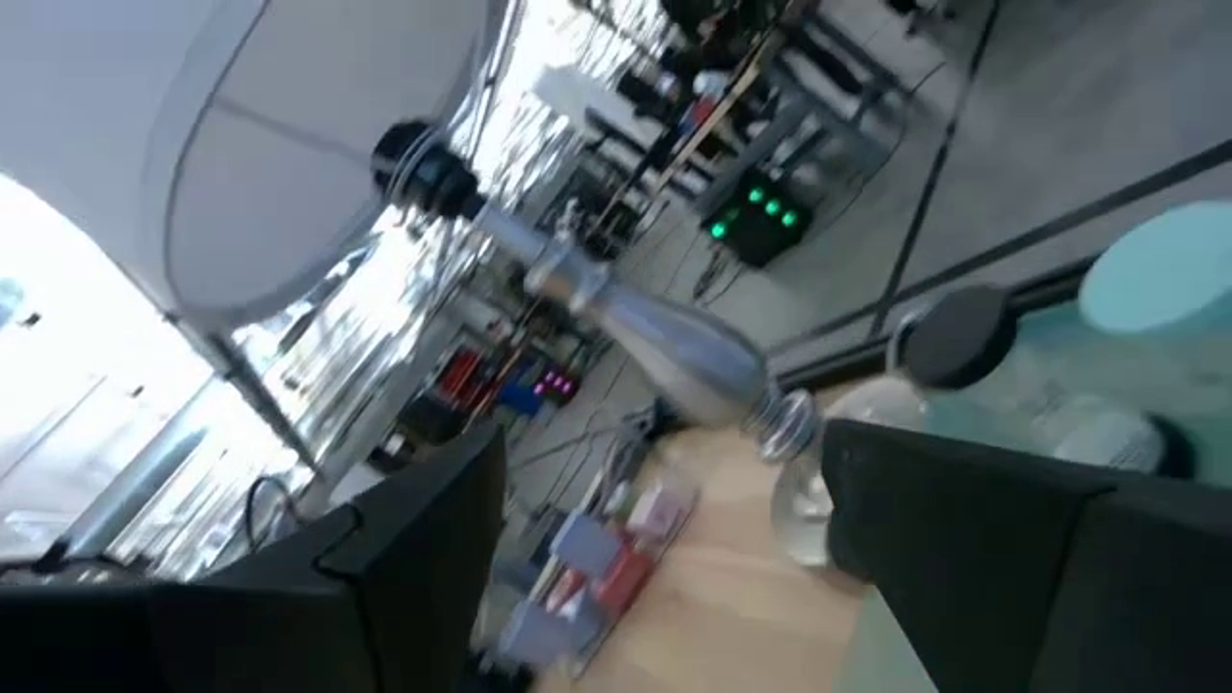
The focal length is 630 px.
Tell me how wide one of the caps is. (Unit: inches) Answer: 2.0 inches
